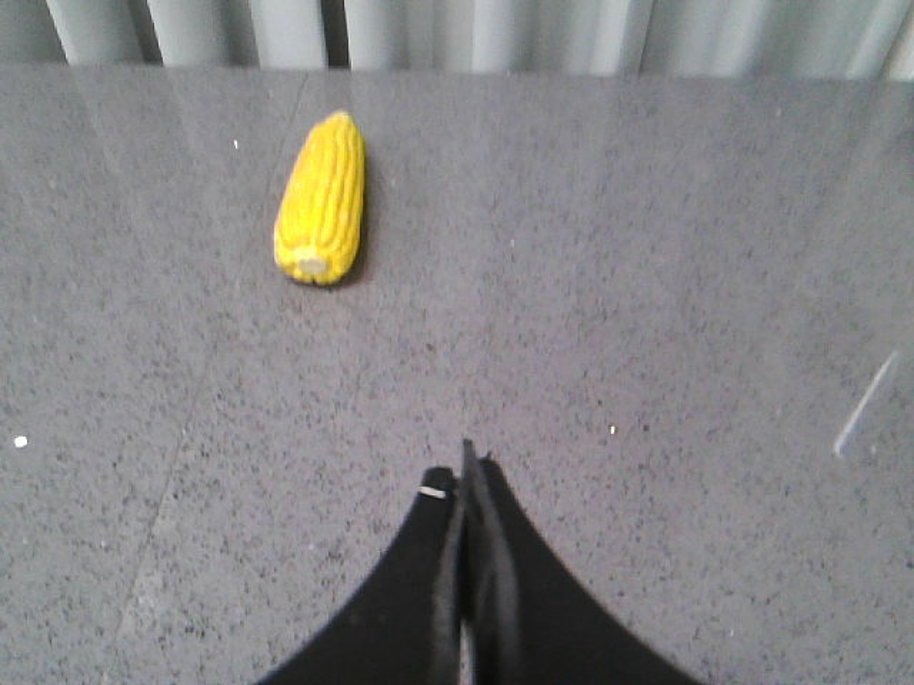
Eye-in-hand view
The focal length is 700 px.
measured fingertip distance to the corn ... 325 mm
